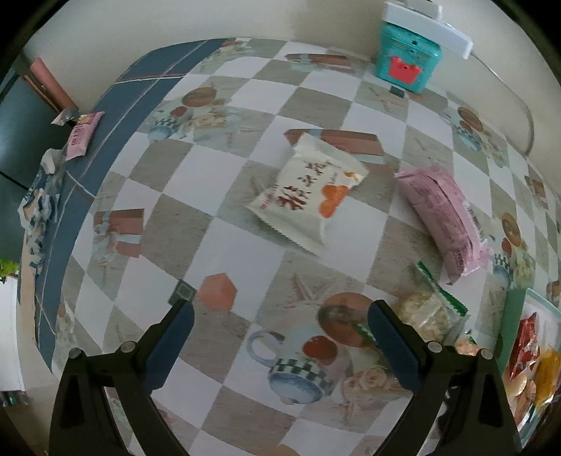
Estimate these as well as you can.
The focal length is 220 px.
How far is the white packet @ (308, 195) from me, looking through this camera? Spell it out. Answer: fifteen centimetres
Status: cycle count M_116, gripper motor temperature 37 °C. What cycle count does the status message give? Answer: The cycle count is M_116.
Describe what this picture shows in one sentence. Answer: A black two-fingered gripper reaches over a surface with a patterned, checkered covering, where several small packets are lying.
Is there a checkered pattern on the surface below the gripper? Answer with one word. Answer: Yes
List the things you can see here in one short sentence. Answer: There are a black gripper, a patterned checkered covering, several small packets, a teal and white object, and a green-edged container with colourful contents.
